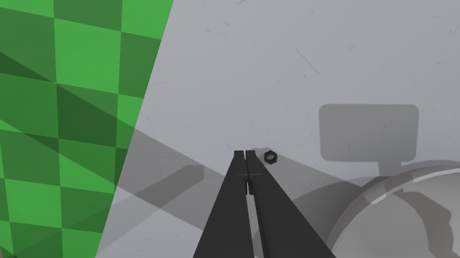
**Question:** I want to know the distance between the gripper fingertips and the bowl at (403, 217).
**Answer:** About 16.8 cm

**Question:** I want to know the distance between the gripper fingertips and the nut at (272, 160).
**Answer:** About 3.9 cm

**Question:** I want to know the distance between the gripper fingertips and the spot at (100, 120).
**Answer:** About 11.4 cm

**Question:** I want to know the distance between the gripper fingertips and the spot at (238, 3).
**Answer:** About 10.5 cm

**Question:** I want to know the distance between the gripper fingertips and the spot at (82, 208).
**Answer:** About 15.3 cm

